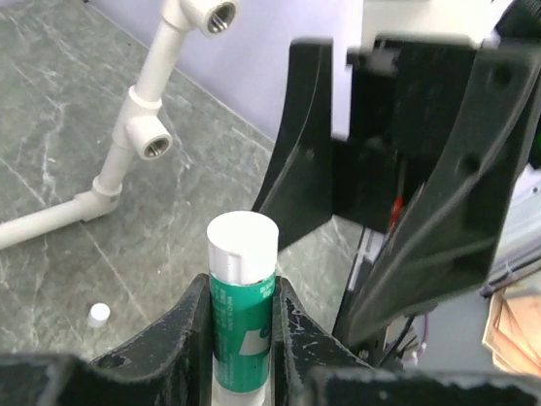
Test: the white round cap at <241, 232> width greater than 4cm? No.
